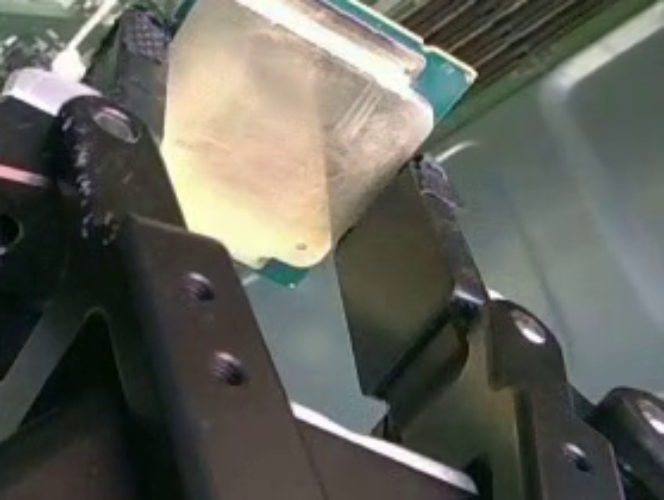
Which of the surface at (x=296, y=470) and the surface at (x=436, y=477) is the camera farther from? The surface at (x=436, y=477)
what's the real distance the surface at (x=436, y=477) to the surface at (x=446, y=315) About 1.5 inches
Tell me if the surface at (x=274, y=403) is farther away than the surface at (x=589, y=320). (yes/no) No
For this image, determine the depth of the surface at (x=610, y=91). About 12.1 inches
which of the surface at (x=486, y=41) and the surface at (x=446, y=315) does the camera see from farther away The surface at (x=486, y=41)
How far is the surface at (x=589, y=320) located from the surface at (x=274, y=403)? About 7.3 inches
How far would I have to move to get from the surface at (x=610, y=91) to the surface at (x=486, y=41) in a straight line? About 1.6 inches
